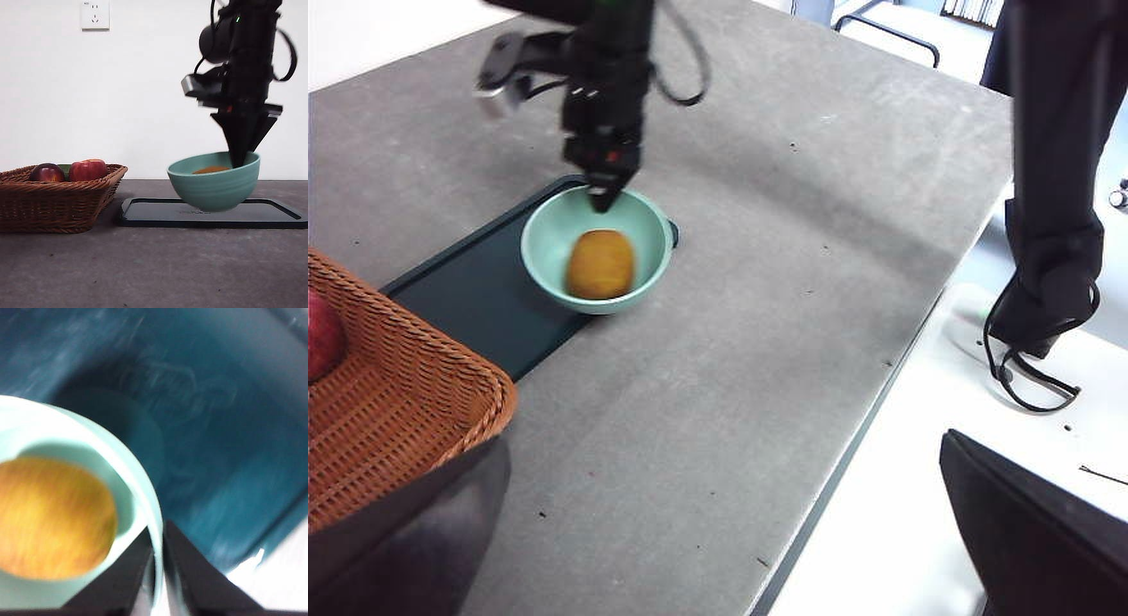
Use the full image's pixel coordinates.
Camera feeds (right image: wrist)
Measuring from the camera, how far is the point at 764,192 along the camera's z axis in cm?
70.0

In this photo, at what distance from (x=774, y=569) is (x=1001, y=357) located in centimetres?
30.0

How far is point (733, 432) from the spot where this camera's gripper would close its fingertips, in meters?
0.359

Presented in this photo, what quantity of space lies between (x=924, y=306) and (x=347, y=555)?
576 millimetres

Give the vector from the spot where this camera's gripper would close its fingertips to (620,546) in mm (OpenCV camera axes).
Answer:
(-75, 135, 281)

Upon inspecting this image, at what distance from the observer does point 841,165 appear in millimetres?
757

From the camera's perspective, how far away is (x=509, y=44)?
45.7 centimetres

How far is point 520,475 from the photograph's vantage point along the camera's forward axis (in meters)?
0.432

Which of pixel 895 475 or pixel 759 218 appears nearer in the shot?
pixel 895 475

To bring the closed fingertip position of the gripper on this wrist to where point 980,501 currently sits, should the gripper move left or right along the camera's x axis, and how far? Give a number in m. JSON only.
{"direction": "right", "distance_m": 0.044}

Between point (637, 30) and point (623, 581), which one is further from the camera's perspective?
point (637, 30)

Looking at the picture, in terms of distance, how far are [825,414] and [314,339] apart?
396 mm

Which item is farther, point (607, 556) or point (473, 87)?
point (473, 87)

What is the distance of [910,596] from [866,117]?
2.138 feet

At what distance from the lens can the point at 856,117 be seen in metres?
0.842

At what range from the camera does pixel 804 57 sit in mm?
955

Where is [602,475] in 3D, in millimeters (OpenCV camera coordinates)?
(-93, 125, 438)

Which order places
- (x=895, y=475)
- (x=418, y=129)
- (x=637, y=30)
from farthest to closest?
(x=418, y=129) → (x=895, y=475) → (x=637, y=30)

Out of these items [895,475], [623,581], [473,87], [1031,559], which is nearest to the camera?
[1031,559]

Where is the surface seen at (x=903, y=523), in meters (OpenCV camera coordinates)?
(0.133, 0.162, 0.442)

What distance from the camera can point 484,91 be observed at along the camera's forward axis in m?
0.452

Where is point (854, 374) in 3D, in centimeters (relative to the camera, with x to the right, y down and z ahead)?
(11.5, 5.9, 52.8)

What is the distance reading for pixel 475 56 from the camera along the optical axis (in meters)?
0.847

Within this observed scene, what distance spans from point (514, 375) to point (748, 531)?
0.750ft

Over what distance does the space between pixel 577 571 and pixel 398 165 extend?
0.515 metres

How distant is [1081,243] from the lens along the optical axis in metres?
0.462

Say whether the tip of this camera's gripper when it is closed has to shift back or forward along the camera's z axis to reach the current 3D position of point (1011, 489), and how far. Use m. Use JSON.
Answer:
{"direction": "back", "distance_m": 0.028}
